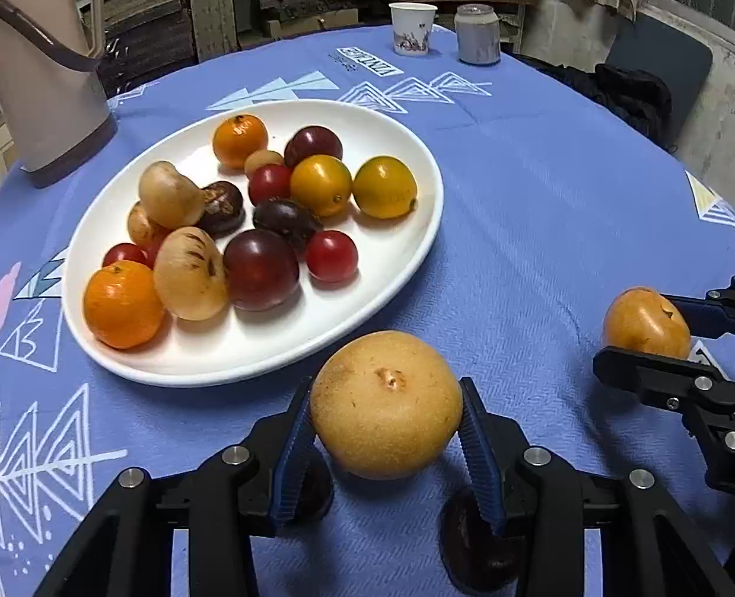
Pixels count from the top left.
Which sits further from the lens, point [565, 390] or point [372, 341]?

Point [565, 390].

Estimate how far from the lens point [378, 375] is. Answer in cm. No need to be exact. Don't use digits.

Nine centimetres.

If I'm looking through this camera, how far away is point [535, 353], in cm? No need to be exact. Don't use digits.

Seventeen centimetres.

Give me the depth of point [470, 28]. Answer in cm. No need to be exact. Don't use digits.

Forty centimetres.

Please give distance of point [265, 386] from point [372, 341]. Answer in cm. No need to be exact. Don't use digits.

Nine centimetres.

